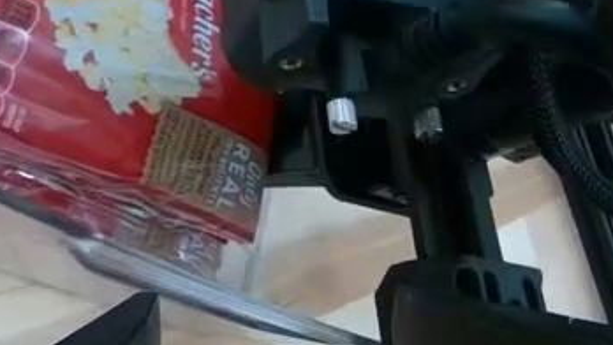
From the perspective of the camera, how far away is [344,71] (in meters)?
0.120

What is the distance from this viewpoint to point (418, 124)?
146 millimetres

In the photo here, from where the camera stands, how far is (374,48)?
123 millimetres

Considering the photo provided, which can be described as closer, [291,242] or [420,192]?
[420,192]

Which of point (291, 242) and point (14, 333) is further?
point (291, 242)

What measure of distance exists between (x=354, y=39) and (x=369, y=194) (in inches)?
2.26

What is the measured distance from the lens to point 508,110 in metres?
0.142

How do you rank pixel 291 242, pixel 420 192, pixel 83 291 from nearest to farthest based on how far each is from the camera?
pixel 420 192, pixel 83 291, pixel 291 242

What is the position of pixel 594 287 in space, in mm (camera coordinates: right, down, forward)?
(250, 103, 533)

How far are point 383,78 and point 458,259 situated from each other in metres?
0.044

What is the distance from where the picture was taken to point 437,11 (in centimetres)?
11.5

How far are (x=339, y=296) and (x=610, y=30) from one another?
0.223m

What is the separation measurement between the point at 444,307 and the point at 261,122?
0.115 metres

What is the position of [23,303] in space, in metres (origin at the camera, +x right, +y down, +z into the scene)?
(-0.092, 0.043, 0.172)

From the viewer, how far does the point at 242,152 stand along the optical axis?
18.7 centimetres

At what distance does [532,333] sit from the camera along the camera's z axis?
7.4cm

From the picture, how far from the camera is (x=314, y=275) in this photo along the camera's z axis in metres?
0.277

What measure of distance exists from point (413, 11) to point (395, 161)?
4.9 cm

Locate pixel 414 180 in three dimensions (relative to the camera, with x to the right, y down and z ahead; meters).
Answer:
(0.026, 0.002, 0.147)

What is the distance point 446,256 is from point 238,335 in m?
0.125

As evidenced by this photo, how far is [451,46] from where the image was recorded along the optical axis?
11.8 cm

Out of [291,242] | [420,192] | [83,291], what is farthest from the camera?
[291,242]
